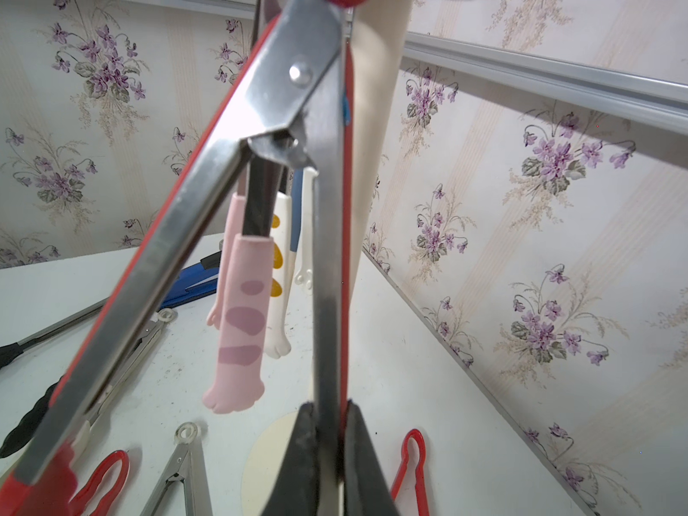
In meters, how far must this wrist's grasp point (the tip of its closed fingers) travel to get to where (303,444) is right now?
0.022

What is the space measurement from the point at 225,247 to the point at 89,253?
2.121 feet

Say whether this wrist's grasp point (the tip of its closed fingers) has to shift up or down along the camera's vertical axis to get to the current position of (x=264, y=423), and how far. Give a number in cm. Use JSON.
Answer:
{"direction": "down", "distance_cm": 14.6}

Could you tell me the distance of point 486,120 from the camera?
42.9 centimetres

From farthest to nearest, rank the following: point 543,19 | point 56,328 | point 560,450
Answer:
point 560,450 > point 56,328 > point 543,19

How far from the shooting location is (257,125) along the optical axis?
71mm

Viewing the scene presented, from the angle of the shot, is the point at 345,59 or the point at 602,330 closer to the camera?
the point at 345,59

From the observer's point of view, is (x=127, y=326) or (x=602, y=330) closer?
(x=127, y=326)

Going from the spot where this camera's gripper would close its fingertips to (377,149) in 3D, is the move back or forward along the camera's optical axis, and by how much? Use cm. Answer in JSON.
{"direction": "forward", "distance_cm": 1.9}

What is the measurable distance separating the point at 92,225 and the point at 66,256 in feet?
0.272

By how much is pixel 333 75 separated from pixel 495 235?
0.443m

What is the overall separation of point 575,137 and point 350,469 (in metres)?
0.433

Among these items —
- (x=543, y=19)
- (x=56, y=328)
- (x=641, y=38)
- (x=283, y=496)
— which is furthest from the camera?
(x=56, y=328)

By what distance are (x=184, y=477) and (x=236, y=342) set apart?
0.277 metres

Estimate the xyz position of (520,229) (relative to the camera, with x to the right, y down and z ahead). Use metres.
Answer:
(0.247, -0.037, 0.421)

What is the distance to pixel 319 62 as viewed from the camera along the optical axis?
0.071 meters

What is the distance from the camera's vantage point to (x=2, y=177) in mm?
439

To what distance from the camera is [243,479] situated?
0.315m

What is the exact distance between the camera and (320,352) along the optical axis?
0.087m

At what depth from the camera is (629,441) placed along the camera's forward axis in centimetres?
36.2

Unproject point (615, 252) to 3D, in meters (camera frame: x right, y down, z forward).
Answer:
(0.307, -0.006, 0.346)

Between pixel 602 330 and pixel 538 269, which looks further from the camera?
pixel 538 269

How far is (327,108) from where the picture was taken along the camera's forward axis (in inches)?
2.88

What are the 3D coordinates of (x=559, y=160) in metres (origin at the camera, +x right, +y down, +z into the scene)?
(0.265, -0.113, 0.372)

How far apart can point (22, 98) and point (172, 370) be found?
440 mm

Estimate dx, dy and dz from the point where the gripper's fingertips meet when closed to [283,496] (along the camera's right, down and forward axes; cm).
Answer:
(-0.8, -0.3, -3.5)

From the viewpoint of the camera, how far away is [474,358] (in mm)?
510
